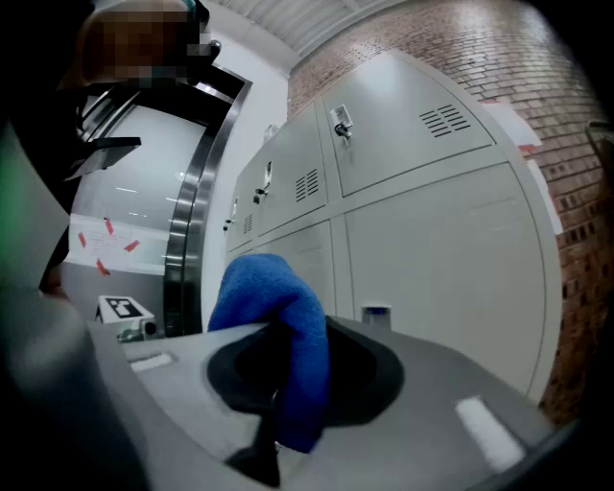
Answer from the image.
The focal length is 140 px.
(1) Give the depth of the bunched blue cloth @ 271,300 relative to the camera.
Solution: About 8.5 centimeters.
(2) Does the camera see the spot at pixel 380,281 from a shorter distance than the spot at pixel 396,341?
Solution: No.
(3) depth of the spot at pixel 385,338
Solution: About 6.6 centimeters.
(4) How distant is the spot at pixel 396,341 from the bunched blue cloth @ 271,300?
Solution: About 7.5 centimeters.
(5) Figure out whether the spot at pixel 189,192 or the spot at pixel 340,264 is nearer the camera.
Solution: The spot at pixel 340,264.
(6) Guess how far the spot at pixel 243,166 is from the lens.
Solution: About 77.9 centimeters.
